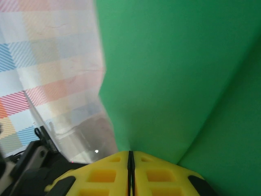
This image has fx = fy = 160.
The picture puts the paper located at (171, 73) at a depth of six centimetres.
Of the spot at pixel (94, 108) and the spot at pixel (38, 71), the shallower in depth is the spot at pixel (94, 108).
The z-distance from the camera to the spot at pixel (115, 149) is twelve centimetres.
